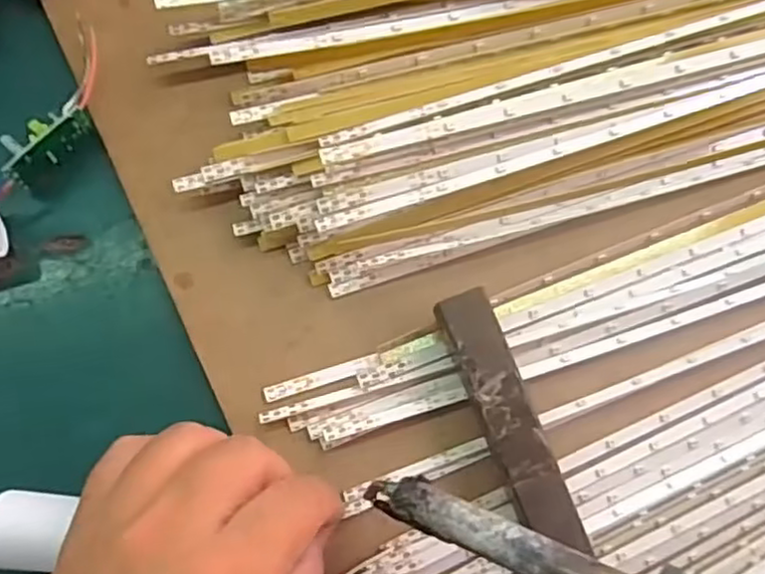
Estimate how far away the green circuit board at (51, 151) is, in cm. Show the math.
Edges: (2, 170), (90, 118)
True size ≈ 4.1 cm
Size in pixels = √((90 - 2)² + (170 - 118)²) = 102 px
Focal length ≈ 690 px
Depth = focal length × true size / size in pixels = 690 × 4.1 / 102 = 27.7 cm
